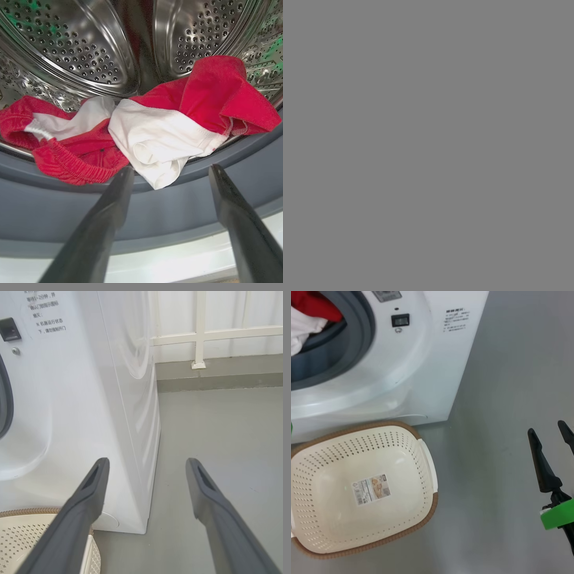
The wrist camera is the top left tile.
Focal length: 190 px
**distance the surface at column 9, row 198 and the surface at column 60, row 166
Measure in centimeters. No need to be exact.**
I'd say 4 cm.

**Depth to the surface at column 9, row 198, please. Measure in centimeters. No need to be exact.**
Estimated at 17 cm.

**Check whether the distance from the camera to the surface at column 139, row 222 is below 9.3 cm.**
nope

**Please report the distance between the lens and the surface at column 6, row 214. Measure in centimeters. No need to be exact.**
Around 16 cm.

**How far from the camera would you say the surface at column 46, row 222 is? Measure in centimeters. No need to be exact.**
17 cm, roughly.

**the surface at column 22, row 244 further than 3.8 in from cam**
yep

